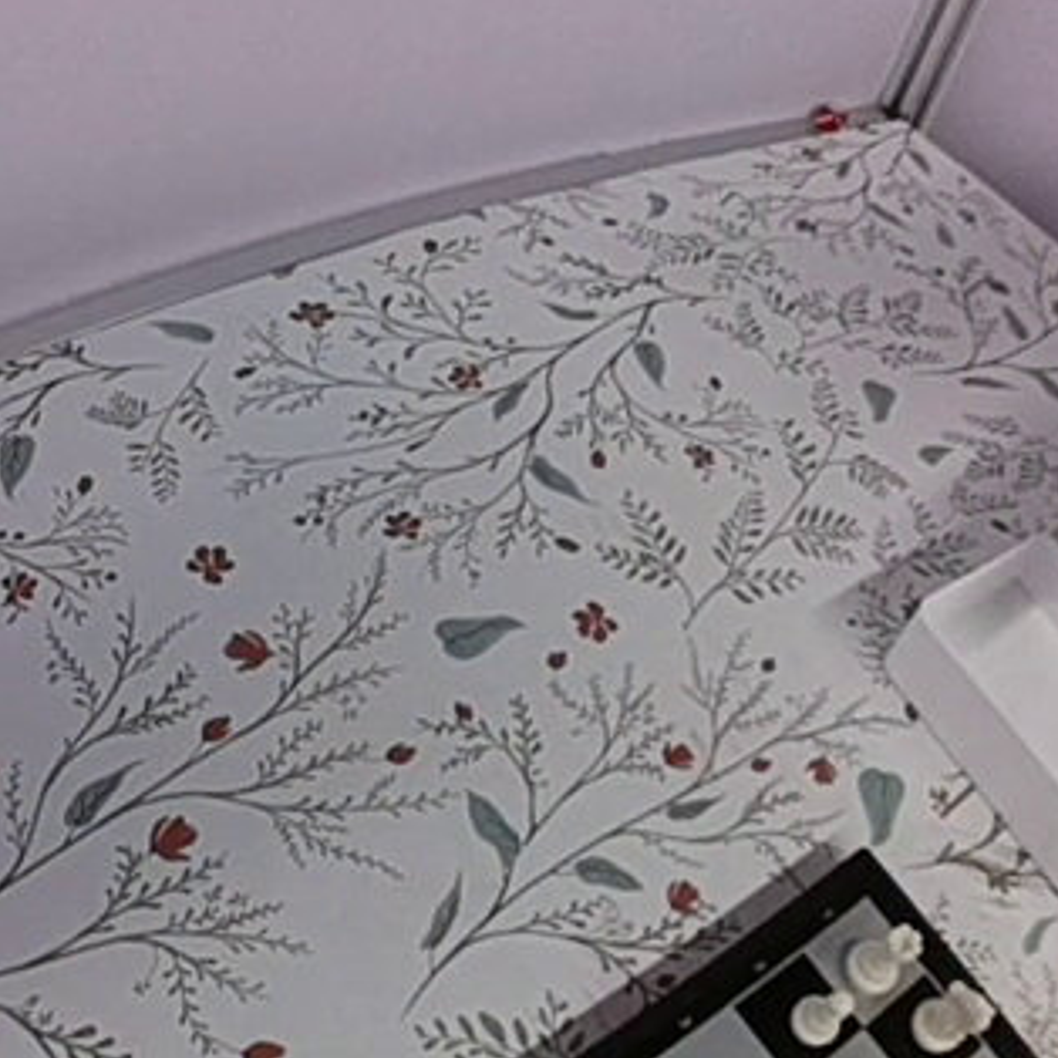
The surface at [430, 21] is 9.1 centimetres above the tabletop.
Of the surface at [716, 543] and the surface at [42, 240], the surface at [42, 240] is higher.
